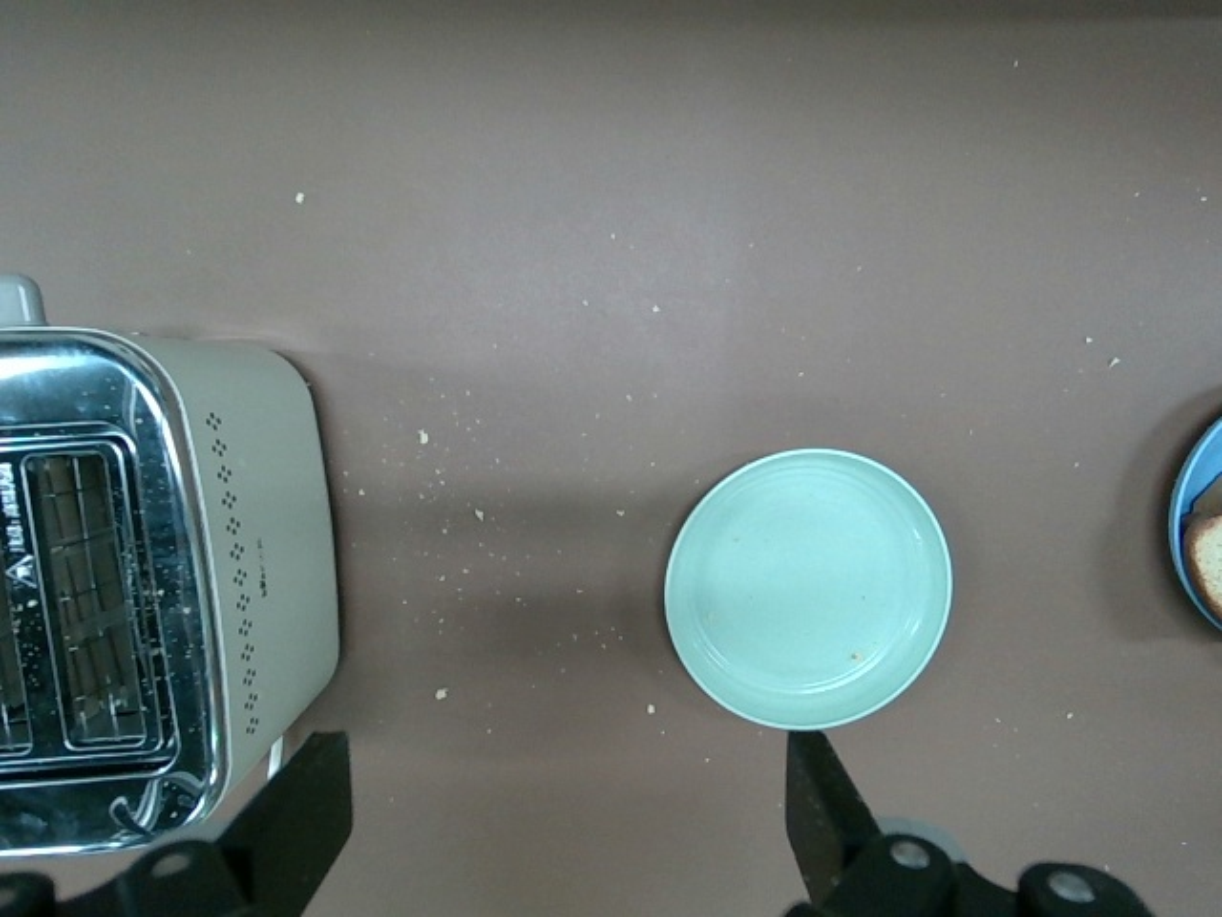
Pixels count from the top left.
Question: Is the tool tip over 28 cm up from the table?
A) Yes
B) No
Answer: A

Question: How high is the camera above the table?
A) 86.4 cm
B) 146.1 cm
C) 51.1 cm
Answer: C

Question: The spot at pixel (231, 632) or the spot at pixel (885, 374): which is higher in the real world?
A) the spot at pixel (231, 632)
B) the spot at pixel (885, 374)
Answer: A

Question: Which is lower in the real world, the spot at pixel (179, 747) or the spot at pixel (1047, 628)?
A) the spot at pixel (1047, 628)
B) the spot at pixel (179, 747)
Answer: A

